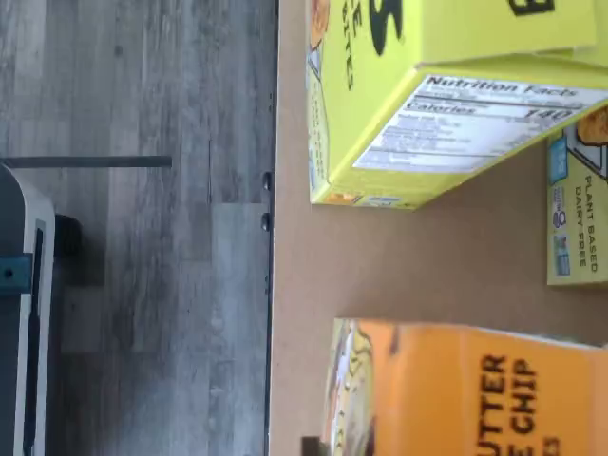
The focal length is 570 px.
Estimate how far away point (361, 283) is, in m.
0.256
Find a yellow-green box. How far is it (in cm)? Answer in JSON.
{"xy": [428, 95], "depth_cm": 12.6}
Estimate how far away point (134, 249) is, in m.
0.955
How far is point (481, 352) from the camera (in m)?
0.105
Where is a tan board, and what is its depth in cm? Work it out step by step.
Pixel: (400, 266)
Opposite edges: (275, 227), (544, 233)
Apparent size = sqrt((544 - 275)**2 + (233 - 227)**2) = 269 px
Real size ~ 12.4 cm
Distance = focal length * real size / apparent size = 570 * 12.4 / 269 = 26.3 cm
